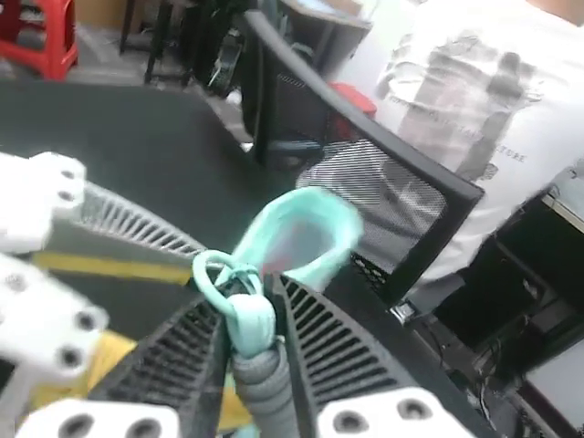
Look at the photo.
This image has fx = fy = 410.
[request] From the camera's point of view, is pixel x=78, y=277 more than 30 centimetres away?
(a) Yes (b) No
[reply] a
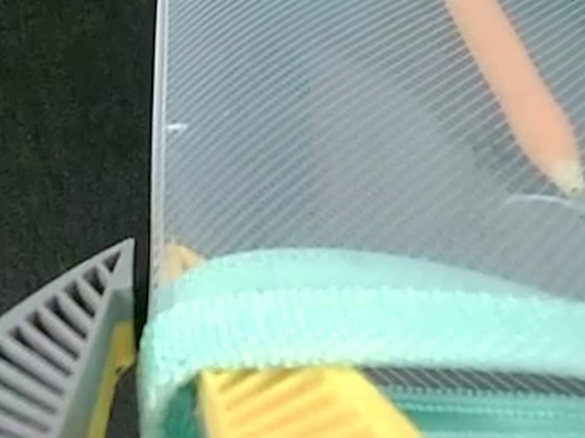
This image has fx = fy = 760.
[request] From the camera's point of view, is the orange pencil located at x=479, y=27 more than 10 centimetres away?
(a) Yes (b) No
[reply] a
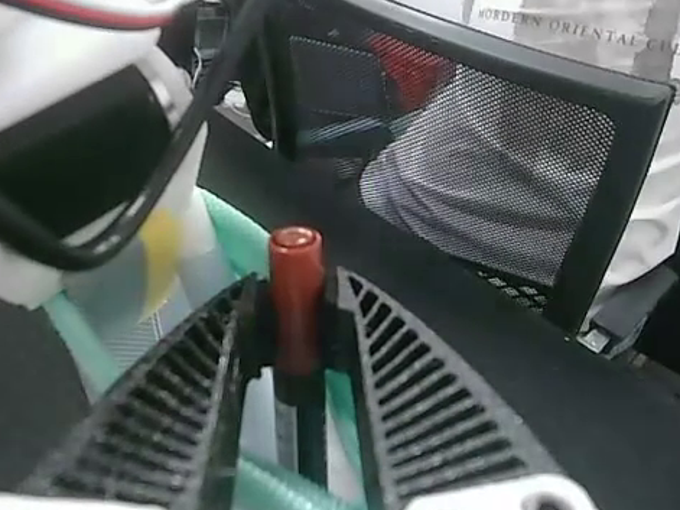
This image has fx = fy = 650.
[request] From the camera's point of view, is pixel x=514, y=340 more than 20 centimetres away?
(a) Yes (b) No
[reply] a
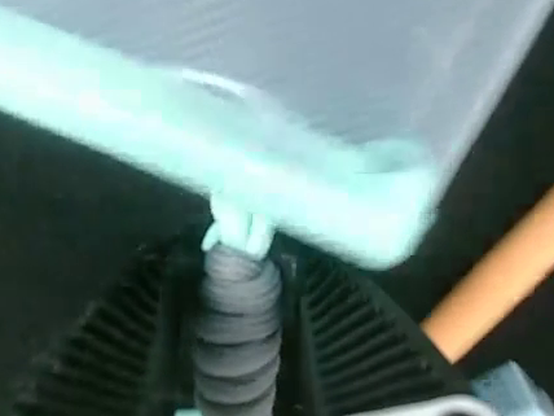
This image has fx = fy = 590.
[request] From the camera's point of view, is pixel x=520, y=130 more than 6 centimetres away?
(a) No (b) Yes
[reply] b
